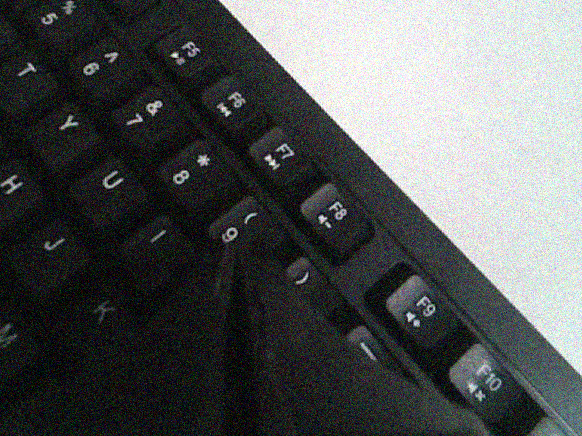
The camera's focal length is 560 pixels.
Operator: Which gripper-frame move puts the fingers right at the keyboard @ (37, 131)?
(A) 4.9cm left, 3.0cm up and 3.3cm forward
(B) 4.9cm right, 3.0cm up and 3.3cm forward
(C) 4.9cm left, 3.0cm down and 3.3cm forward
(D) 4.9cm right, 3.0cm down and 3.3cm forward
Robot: A
